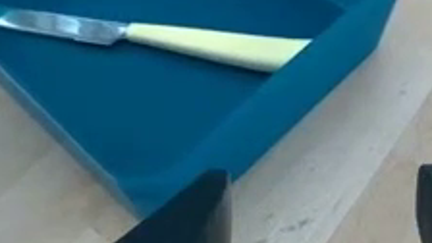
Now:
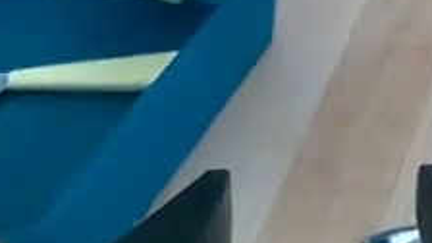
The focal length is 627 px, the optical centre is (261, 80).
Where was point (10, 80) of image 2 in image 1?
[128, 30]
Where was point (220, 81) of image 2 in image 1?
[334, 70]
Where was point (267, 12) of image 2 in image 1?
[387, 15]
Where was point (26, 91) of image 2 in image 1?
[142, 45]
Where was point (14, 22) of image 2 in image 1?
out of view
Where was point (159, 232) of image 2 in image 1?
on the gripper
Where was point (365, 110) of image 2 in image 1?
out of view
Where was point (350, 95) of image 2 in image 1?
out of view
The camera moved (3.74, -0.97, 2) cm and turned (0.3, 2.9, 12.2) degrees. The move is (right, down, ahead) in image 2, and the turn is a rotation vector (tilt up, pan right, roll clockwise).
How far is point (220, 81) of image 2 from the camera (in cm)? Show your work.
Same point in image 1: (334, 70)
Lens distortion: small
Corrected for the turn = (334, 70) rotated by (-0.3, -2.9, -12.2) degrees = (299, 62)
Parallax in x = 299 - 220 = 79 px
Pixels from centre = 299 - 261 = 38 px
Depth = (focal length * move right - pixels from centre * move ahead) / parallax = (627 * 3.74 - 38 * 2) / 79 = (2344.98 - 76) / 79 = 2268.98 / 79 = 28.7 cm
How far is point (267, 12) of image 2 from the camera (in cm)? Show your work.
Same point in image 1: (387, 15)
Lens distortion: small
Corrected for the turn = (387, 15) rotated by (-0.3, -2.9, -12.2) degrees = (338, -3)
Parallax in x = 338 - 267 = 71 px
Pixels from centre = 338 - 261 = 77 px
Depth = (focal length * move right - pixels from centre * move ahead) / parallax = (627 * 3.74 - 77 * 2) / 71 = (2344.98 - 154) / 71 = 2190.98 / 71 = 30.9 cm
